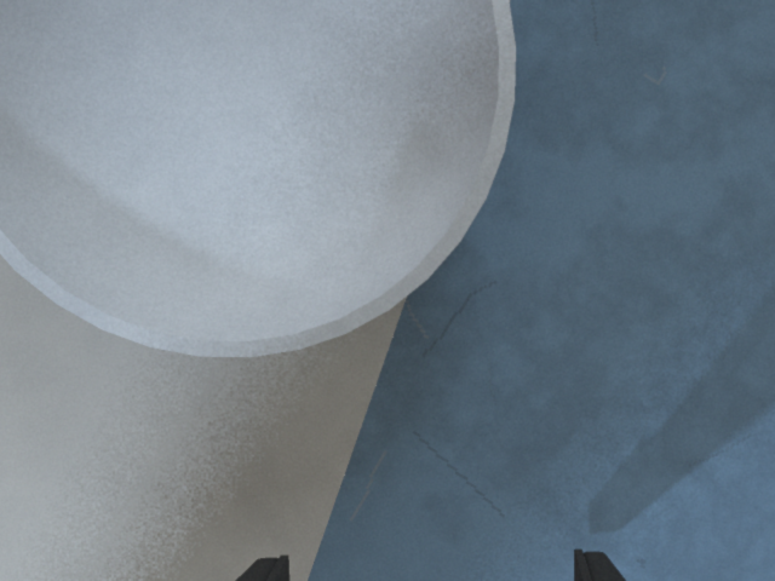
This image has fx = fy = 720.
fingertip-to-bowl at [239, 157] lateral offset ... Left by 39 millimetres.
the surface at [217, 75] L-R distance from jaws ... Left by 43 millimetres.
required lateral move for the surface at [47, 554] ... Left.
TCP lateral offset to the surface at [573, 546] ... Right by 32 millimetres.
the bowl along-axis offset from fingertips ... 5 millimetres.
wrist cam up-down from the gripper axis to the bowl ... Up by 87 millimetres.
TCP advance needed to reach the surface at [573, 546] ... 10 millimetres.
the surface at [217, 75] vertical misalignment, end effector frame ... Up by 104 millimetres.
